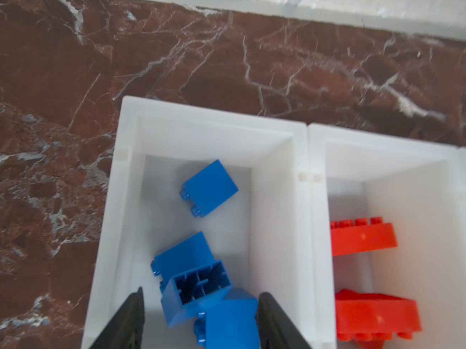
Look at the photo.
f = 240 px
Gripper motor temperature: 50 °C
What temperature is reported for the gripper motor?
The reported gripper motor temperature is 50 °C.

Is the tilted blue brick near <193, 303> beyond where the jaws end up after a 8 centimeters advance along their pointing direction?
Nope

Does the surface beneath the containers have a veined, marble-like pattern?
Yes, the surface has a veined, marble-like pattern.

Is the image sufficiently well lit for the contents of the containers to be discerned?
Yes, the lighting is sufficient for the contents to be seen clearly.

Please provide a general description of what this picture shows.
The picture shows a view from above of two adjoining white containers on a brown marbled surface, one holding blue toy bricks and the other holding red ones, with dark gripper fingers at the bottom edge.

